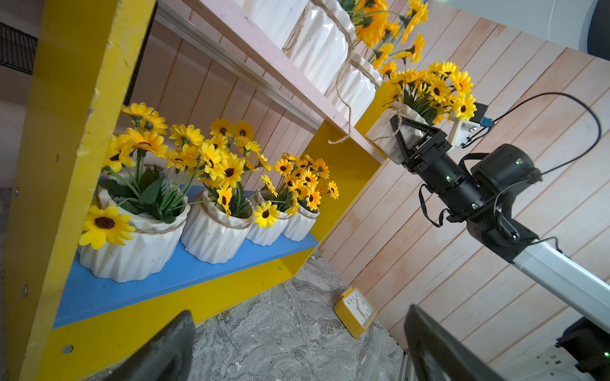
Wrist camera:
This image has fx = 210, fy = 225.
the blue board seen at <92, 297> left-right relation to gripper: Left.
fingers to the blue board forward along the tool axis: 78 millimetres.
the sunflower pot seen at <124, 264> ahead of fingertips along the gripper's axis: 100 millimetres.
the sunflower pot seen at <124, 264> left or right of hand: Left.
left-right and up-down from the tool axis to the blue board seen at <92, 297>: Left: 198 millimetres; down: 85 millimetres.
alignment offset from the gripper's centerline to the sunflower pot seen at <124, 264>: Left: 177 millimetres; down: 67 millimetres.
